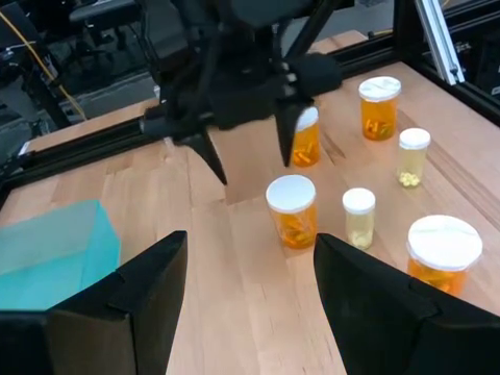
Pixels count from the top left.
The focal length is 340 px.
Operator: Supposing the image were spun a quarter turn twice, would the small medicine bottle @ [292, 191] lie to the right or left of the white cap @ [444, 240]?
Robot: right
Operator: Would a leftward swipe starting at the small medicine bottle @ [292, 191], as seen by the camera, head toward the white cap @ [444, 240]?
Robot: no
